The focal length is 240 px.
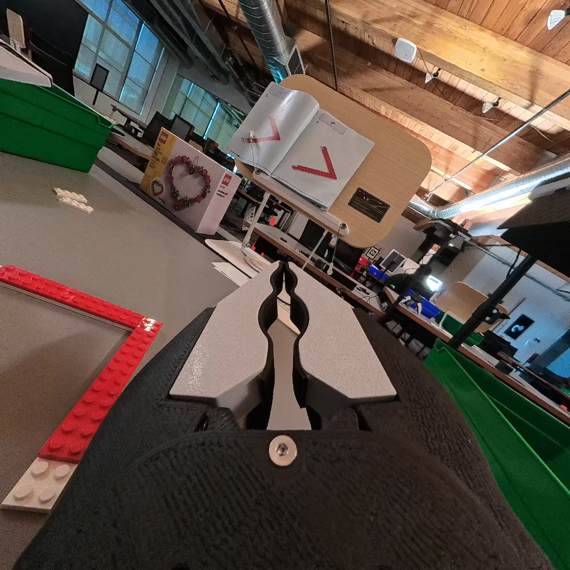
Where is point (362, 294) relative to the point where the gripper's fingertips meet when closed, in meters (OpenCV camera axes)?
(0.570, 0.085, 1.615)

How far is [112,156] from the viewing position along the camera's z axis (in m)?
0.665

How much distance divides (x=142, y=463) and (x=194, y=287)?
274mm

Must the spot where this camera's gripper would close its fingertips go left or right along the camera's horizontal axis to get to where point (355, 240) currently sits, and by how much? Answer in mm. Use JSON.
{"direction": "right", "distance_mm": 133}

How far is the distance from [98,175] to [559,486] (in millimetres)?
694

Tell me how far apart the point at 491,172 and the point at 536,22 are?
2.906 metres

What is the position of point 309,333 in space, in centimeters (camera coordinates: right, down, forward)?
(0.9, 1.7, 8.5)

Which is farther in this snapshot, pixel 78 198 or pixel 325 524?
pixel 78 198

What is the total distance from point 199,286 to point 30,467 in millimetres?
227

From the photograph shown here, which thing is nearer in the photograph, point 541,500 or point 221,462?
point 221,462

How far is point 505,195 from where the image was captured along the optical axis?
3.466m

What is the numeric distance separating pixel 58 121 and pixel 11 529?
0.496 m

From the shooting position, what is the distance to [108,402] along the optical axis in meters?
0.132

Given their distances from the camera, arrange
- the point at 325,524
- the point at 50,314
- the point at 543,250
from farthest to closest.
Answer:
the point at 543,250
the point at 50,314
the point at 325,524

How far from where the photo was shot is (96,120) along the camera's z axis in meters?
0.400

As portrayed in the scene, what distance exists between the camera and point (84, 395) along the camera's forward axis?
0.130m

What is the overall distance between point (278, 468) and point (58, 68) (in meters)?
2.650

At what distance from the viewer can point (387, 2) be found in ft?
8.703

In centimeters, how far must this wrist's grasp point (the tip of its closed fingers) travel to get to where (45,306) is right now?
17.4

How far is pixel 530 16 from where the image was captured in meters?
2.162

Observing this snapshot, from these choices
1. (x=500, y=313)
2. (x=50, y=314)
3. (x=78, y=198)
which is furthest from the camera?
(x=500, y=313)

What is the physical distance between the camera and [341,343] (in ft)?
0.264

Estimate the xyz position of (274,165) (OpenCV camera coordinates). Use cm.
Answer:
(-2.0, -22.3, 44.6)

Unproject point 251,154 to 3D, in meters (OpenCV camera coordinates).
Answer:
(-0.064, -0.254, 0.464)

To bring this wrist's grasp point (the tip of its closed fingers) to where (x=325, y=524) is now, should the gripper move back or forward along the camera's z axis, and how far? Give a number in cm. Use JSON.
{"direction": "back", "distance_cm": 11.3}

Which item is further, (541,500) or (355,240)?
(355,240)

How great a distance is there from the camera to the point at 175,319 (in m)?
0.234
